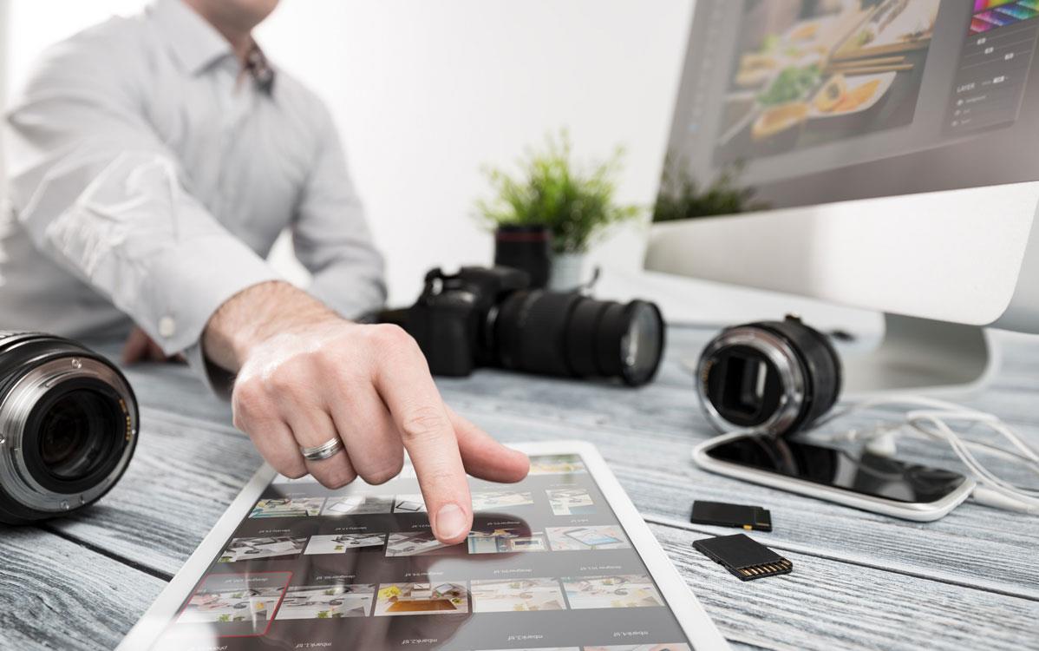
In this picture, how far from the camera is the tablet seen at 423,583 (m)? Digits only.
0.287

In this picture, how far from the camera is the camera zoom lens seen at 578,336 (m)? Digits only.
0.578

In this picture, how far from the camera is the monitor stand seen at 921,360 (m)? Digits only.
0.589

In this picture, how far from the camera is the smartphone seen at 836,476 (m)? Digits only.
0.380

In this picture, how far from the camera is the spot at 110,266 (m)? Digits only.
0.461

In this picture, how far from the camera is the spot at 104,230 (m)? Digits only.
0.469

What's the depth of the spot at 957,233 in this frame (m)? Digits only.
0.381

